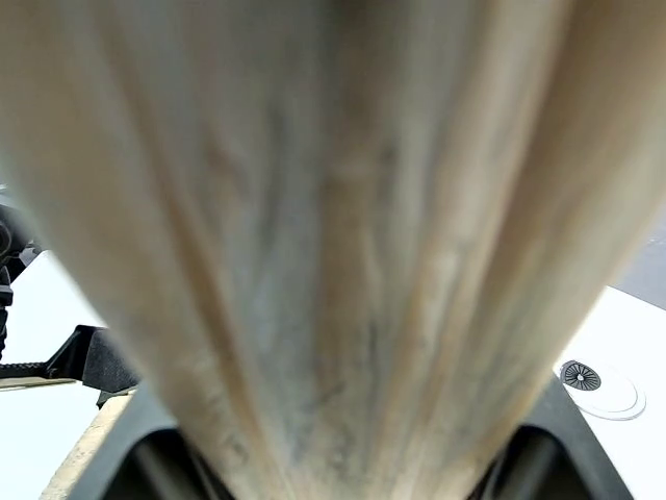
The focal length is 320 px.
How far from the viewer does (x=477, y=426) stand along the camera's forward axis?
6.4 cm

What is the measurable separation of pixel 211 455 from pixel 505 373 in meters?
0.07

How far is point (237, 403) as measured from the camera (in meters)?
0.07

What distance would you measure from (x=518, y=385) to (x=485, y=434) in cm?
1.2

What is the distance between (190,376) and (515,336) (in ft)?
0.26

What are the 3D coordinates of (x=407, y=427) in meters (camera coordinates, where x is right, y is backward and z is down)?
(0.014, -0.070, 0.036)

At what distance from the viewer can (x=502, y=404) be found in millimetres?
61

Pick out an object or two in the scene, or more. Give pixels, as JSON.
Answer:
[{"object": "leg", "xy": [333, 228]}]

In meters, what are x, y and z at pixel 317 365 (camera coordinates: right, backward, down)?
(-0.007, -0.080, 0.025)

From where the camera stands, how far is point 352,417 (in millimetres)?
72

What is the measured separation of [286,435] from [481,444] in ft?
0.14

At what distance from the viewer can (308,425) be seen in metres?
0.07

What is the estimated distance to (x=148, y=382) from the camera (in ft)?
0.23

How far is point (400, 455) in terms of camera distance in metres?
0.07

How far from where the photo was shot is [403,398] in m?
0.07
